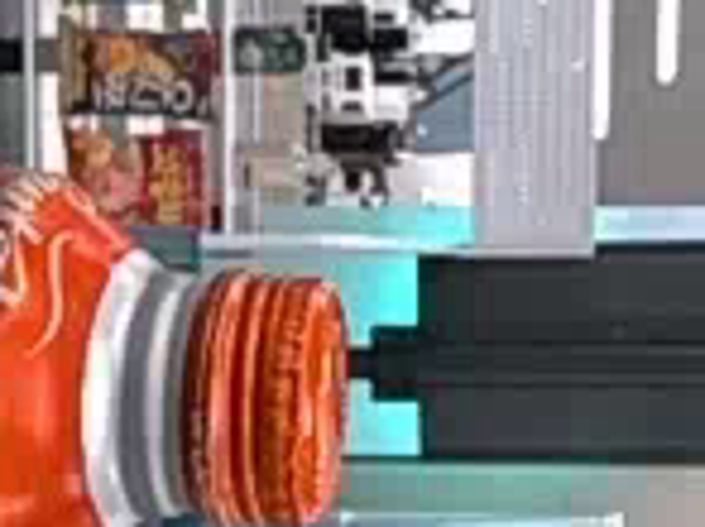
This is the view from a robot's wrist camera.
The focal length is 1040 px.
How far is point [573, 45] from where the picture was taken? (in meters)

Approx. 1.673 meters

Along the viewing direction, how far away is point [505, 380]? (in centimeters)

Approx. 150.8 centimeters

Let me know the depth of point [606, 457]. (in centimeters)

Approx. 161.9 centimeters

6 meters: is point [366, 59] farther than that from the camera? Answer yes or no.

Yes

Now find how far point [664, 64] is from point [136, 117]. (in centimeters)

Approx. 511.5 centimeters

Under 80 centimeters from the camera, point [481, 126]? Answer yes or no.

No

